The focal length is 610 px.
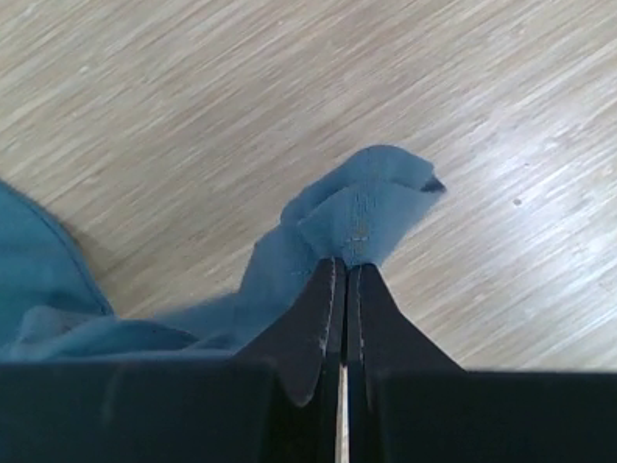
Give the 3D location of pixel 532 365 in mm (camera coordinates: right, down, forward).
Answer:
(115, 69, 308)

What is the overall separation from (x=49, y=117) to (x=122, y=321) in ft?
0.368

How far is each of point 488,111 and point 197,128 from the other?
148 millimetres

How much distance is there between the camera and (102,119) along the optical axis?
321 millimetres

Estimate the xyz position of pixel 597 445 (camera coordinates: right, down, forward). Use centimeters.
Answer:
(1.5, 1.1, 3.2)

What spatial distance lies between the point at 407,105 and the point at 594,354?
0.524 feet

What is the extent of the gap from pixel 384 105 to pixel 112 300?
0.567 ft

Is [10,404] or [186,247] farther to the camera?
[186,247]

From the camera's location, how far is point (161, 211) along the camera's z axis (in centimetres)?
32.2

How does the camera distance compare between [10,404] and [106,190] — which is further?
[106,190]

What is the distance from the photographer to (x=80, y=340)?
12.81 inches

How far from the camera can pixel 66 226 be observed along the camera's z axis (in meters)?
0.328

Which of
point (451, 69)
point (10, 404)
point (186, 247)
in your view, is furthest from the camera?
point (186, 247)

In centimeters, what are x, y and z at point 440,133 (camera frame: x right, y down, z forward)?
(6.7, -5.0, 30.3)

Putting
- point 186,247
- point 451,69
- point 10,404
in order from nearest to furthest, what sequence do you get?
1. point 10,404
2. point 451,69
3. point 186,247

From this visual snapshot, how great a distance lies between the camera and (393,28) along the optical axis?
0.301 meters

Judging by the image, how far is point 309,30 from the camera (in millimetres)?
305

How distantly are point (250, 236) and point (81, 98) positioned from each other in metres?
0.112

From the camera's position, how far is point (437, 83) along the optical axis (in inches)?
11.84

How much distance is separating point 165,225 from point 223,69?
8.5 centimetres

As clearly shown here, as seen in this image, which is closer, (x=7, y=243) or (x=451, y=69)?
(x=451, y=69)

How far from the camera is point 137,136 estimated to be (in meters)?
0.320

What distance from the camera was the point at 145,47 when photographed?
0.315m
